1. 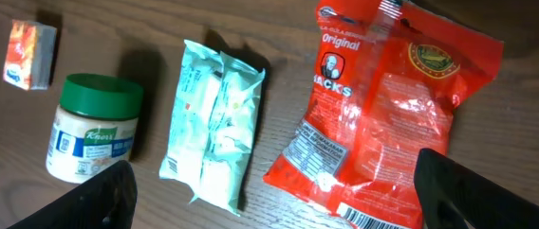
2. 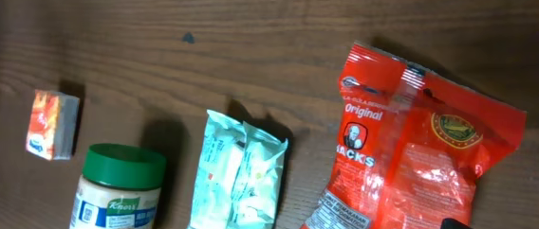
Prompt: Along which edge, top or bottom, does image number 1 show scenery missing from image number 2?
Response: Bottom.

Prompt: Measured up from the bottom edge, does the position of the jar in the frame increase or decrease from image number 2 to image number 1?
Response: Increase.

